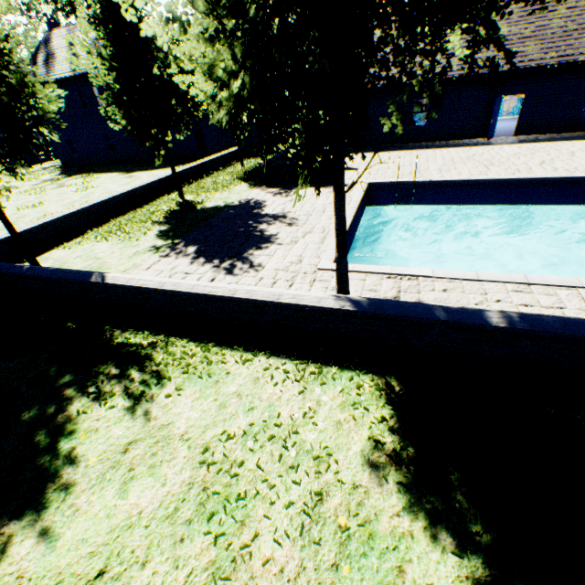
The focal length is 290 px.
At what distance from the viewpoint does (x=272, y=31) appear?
10.7 ft

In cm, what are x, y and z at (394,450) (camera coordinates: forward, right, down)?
(333, 116, 179)

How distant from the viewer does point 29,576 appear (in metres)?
2.76

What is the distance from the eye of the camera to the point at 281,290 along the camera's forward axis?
487 cm

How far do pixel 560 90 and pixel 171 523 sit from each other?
82.2 feet

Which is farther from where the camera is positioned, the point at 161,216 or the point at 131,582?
the point at 161,216

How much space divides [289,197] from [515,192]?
29.1 feet

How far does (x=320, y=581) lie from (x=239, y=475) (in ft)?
4.01

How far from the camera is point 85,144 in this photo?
93.6 feet

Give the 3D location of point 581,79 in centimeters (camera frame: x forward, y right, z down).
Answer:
(1585, 1568, -1157)

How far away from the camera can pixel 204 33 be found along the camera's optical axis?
48.9 ft

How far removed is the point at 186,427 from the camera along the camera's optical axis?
3.89 m

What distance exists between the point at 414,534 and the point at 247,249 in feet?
23.3

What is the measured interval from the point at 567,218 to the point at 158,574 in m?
15.7

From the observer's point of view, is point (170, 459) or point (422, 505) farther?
point (170, 459)

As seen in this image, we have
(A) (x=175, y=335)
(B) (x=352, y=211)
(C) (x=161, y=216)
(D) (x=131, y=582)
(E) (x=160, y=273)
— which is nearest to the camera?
(D) (x=131, y=582)

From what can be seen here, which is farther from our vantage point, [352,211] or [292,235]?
[352,211]

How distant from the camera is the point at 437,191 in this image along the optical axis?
12.2 m

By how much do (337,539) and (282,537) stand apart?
1.71 ft

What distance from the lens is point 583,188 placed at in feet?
35.0

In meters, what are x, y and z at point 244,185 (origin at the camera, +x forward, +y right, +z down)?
(15.09, -2.48, -5.54)

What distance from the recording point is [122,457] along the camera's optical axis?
11.9ft

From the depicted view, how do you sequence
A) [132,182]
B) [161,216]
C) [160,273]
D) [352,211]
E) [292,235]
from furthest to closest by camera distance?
[132,182], [161,216], [352,211], [292,235], [160,273]
